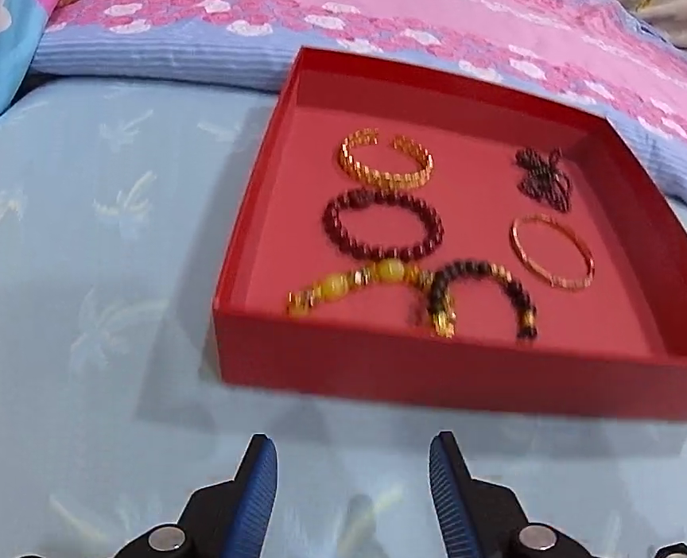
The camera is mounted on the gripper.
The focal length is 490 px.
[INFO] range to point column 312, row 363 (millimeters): 169
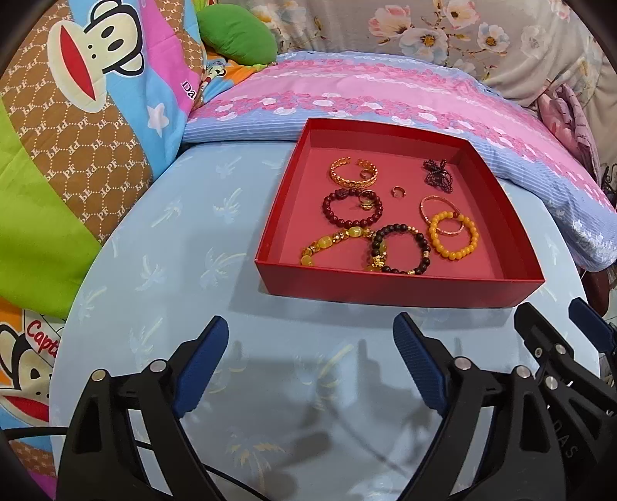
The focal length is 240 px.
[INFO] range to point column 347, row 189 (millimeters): 269
